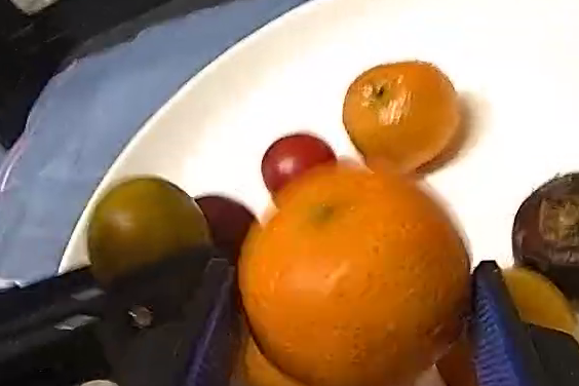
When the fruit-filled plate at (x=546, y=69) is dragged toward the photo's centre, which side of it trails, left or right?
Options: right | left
right
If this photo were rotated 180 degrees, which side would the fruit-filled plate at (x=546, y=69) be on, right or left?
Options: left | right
left
